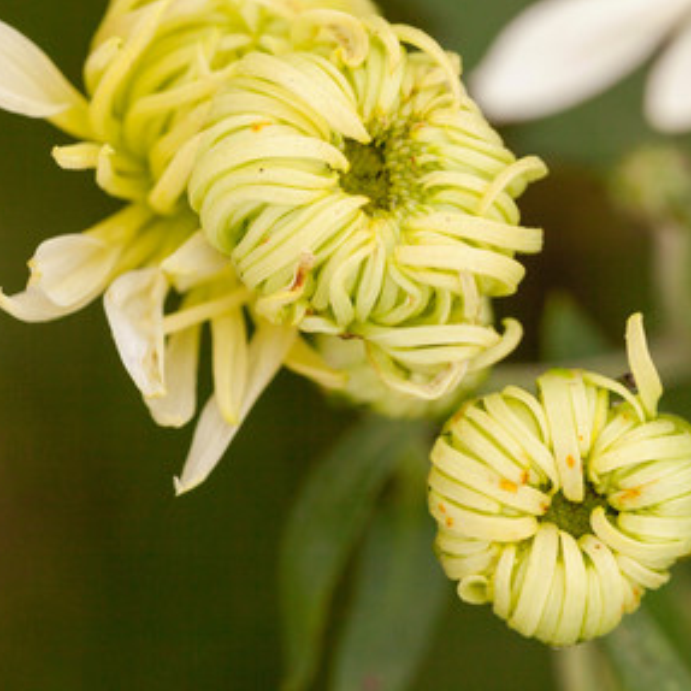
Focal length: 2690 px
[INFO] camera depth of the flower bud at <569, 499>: 16.3 centimetres
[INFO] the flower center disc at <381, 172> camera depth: 16.4 centimetres
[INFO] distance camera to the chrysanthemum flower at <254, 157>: 16.0 centimetres
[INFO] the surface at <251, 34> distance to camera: 17.1 centimetres
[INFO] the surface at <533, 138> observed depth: 23.4 centimetres
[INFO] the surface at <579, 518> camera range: 16.4 centimetres
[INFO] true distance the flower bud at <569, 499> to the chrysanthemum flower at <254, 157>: 2.8 centimetres
